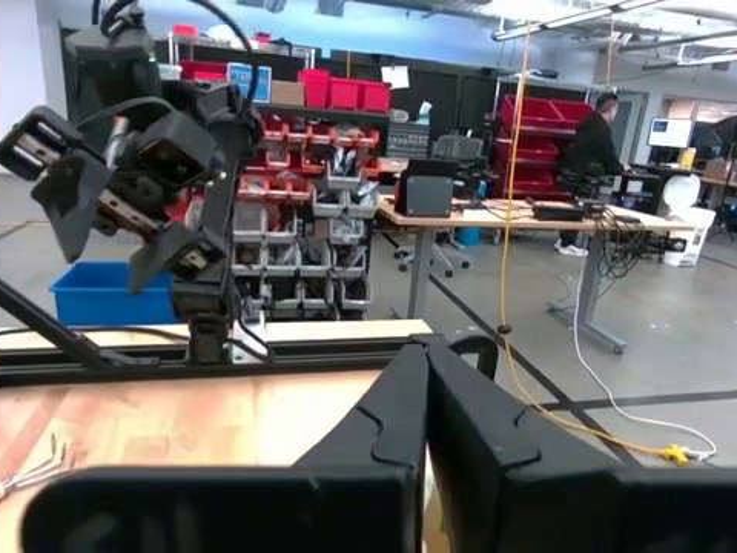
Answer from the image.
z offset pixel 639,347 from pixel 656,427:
0.78 metres
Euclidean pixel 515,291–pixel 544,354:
1.10 metres
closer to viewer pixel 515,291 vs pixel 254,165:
pixel 254,165
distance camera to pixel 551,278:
4.25 metres
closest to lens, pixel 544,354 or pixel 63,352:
pixel 63,352
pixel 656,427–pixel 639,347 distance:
0.89 metres
